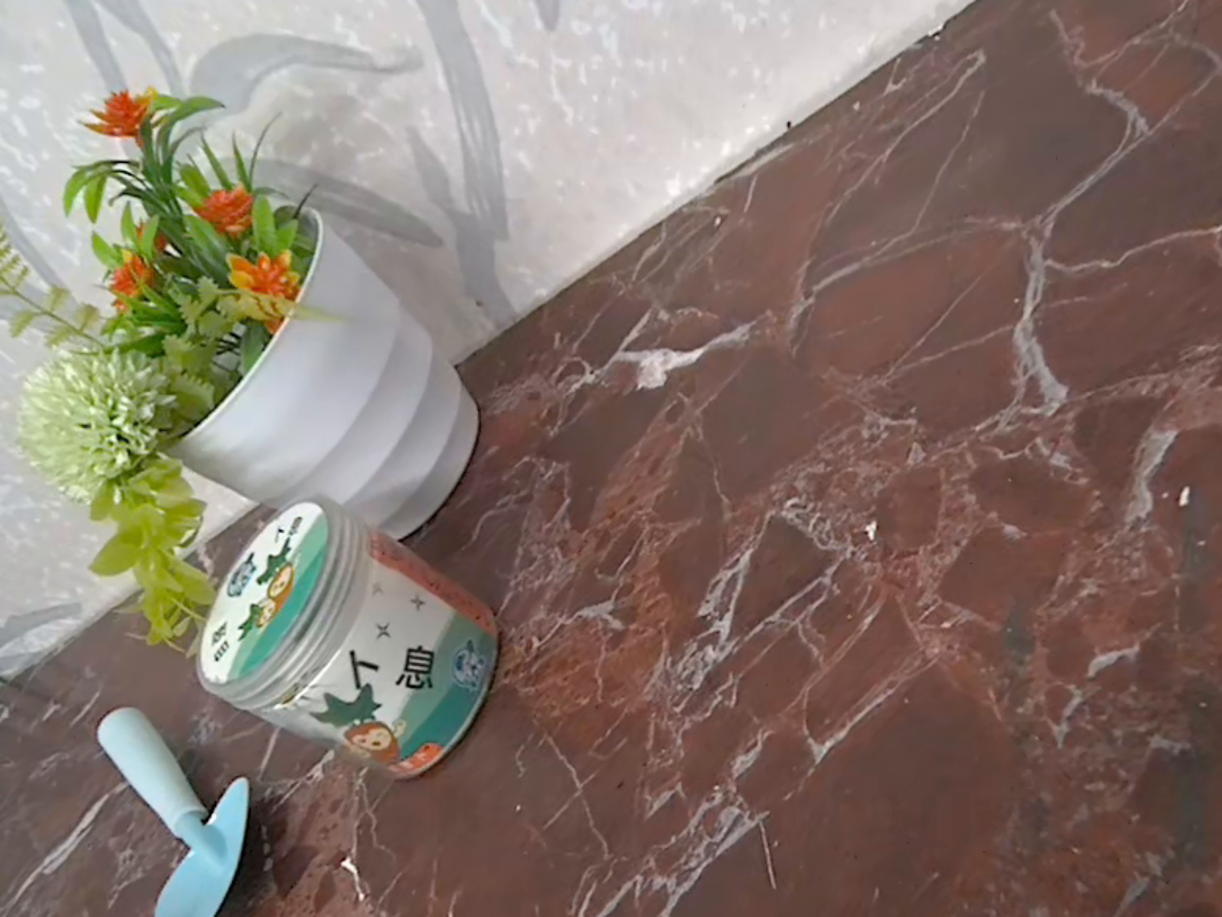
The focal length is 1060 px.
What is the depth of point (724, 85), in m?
0.539
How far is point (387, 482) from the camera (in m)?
0.513
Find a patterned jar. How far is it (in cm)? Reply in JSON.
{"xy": [357, 654], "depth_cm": 40.4}
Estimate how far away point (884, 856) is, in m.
0.302
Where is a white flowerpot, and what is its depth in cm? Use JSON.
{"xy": [350, 403], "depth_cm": 48.3}
